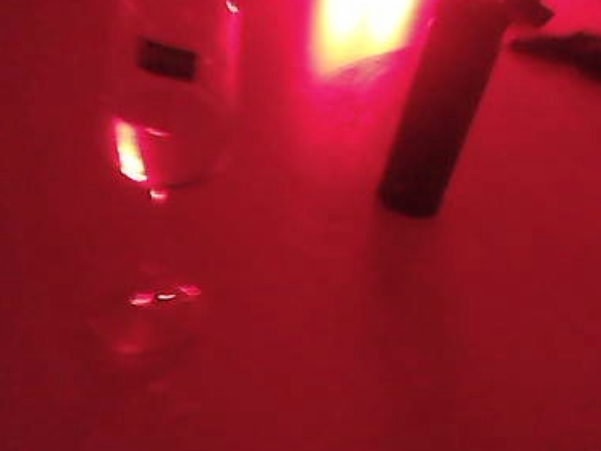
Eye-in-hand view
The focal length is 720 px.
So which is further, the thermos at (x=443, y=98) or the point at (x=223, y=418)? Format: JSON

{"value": "thermos at (x=443, y=98)"}

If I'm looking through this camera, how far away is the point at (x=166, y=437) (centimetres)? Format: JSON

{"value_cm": 42.8}

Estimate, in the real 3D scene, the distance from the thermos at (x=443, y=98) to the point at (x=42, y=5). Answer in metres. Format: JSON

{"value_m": 0.514}

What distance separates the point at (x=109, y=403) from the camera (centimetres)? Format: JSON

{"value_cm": 44.0}

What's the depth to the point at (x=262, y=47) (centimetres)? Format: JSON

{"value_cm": 92.1}

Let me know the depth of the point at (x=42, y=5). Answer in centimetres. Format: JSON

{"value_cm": 87.6}

